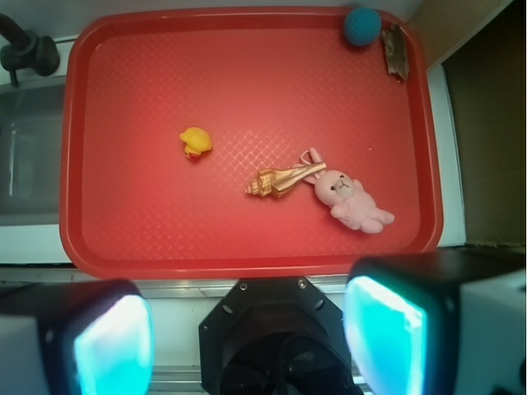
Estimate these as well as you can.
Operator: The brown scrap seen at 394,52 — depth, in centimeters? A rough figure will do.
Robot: The camera is 29 cm from the brown scrap seen at 394,52.
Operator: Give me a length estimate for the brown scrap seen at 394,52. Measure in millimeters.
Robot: Around 56 mm, longest side.
